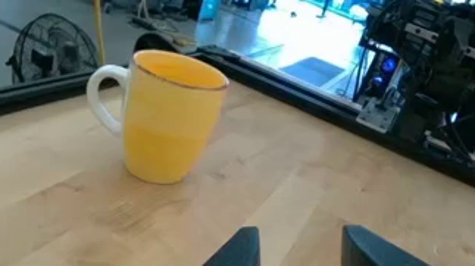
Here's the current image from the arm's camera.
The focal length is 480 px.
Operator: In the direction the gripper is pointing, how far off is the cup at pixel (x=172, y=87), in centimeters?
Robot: 28.3 cm ahead.
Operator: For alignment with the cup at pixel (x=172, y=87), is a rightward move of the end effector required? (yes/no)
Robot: No.
